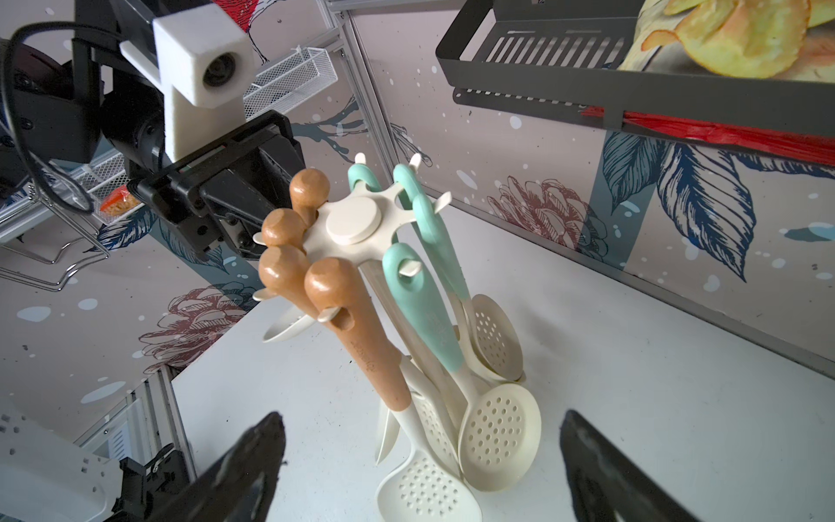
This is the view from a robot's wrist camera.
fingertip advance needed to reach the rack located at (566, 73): 0.223m
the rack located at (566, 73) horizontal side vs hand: Right
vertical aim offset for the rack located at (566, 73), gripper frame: Up by 0.107m
